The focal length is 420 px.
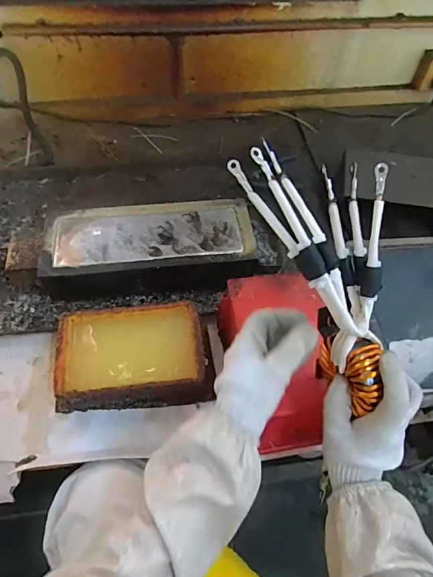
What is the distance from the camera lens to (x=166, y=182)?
34.33 inches

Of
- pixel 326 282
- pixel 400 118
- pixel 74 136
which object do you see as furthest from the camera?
pixel 400 118

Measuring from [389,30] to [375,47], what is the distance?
0.143 ft

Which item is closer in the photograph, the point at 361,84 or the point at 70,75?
the point at 70,75

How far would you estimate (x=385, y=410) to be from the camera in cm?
38.8

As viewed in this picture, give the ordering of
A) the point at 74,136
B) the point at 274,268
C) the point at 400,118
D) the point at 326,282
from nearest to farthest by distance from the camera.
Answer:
the point at 326,282
the point at 274,268
the point at 74,136
the point at 400,118

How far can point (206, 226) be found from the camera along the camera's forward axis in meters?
0.695

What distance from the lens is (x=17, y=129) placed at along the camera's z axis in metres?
0.975

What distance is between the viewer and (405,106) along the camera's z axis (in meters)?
1.073

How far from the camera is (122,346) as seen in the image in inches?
22.97

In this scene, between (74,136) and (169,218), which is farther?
(74,136)

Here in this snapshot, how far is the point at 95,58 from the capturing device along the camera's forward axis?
0.929 metres

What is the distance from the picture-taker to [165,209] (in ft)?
2.373

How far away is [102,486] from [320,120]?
970 millimetres

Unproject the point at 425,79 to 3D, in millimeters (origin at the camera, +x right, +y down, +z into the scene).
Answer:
(521, -521, 1038)

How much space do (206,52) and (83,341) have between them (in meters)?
0.727

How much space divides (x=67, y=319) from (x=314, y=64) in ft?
2.734

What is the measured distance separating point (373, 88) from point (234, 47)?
0.380 m

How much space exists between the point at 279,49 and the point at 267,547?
51.11 inches

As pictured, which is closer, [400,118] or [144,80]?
[144,80]

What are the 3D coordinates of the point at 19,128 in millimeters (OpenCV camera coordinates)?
(-464, -377, 979)

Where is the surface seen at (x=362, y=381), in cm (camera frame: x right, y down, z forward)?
(14.1, 9.0, 40.2)

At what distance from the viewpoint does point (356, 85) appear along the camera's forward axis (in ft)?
3.477
